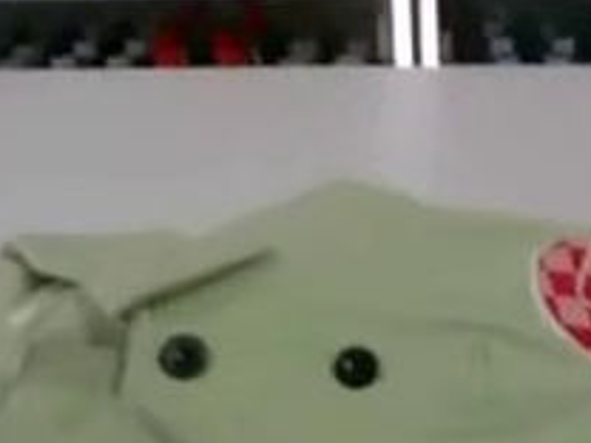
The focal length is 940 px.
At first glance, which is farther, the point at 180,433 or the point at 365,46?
the point at 365,46

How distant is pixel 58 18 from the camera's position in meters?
1.431

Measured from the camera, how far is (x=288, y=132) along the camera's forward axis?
51.1 cm

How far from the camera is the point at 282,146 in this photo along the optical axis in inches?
19.61

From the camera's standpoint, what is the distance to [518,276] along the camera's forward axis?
1.016ft

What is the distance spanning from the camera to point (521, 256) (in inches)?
12.56

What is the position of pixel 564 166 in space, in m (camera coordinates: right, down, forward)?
(0.132, -0.028, 0.449)

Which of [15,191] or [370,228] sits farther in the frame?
[15,191]

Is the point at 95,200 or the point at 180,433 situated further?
the point at 95,200

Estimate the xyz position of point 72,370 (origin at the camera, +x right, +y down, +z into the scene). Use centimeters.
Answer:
(-6.1, 4.2, 27.9)

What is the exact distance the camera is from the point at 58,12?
1428 millimetres

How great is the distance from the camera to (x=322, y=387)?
0.271 metres

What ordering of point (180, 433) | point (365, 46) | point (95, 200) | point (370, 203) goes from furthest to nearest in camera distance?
point (365, 46) > point (95, 200) > point (370, 203) > point (180, 433)

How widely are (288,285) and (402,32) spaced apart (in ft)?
2.428

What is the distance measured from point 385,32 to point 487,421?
0.792 m

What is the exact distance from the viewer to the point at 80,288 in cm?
30.5

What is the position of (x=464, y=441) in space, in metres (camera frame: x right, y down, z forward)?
(0.047, 0.061, 0.255)

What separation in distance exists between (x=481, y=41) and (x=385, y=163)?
0.870 metres

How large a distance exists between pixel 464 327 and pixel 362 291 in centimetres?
3.5

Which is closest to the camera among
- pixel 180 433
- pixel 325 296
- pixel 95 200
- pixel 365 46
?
pixel 180 433

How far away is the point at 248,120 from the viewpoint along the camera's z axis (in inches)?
20.75

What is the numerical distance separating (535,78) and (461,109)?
60mm

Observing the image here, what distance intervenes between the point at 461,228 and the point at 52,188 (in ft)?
0.751
